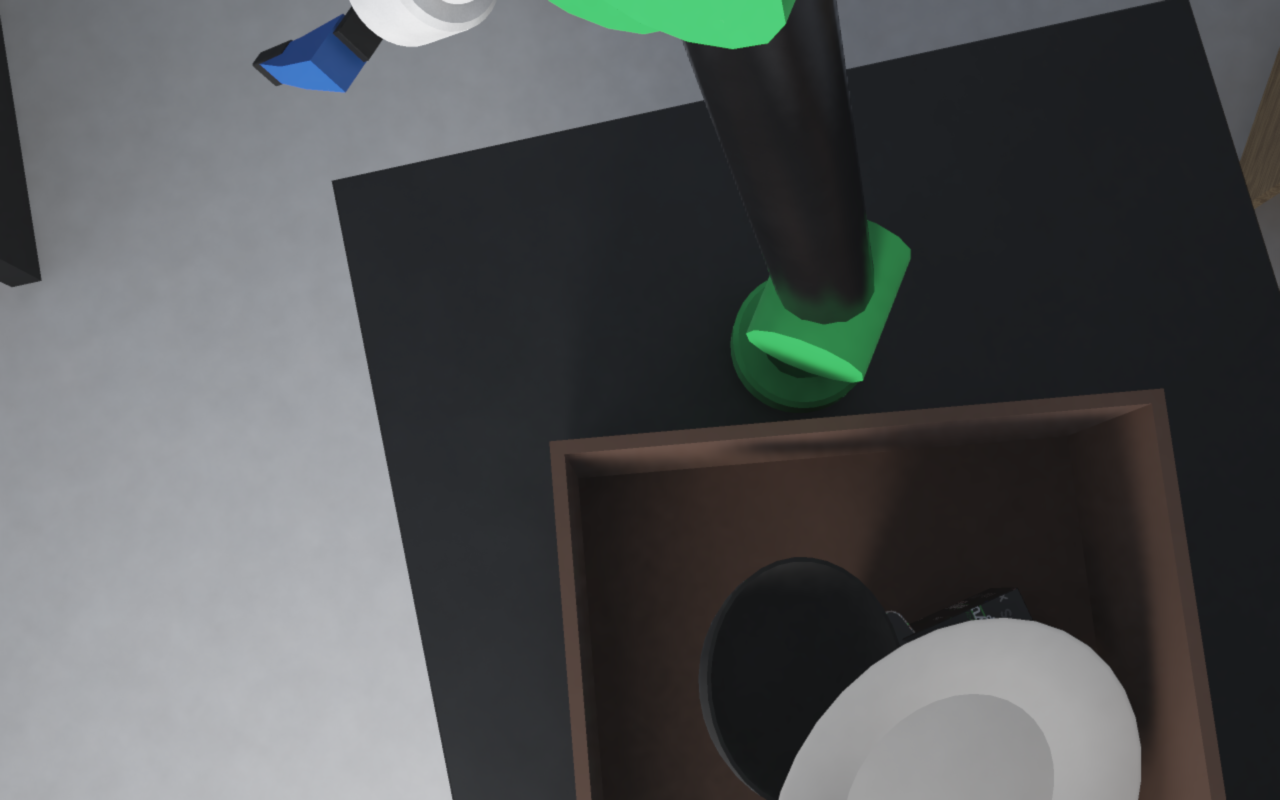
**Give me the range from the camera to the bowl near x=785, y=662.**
0.865 meters.

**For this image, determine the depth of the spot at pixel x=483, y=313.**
1.008 meters.

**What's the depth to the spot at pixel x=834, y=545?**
0.975 meters.

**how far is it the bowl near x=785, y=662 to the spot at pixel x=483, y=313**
0.363 meters.

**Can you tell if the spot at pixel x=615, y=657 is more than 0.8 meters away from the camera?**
Yes.

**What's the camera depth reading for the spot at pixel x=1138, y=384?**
0.997 meters.

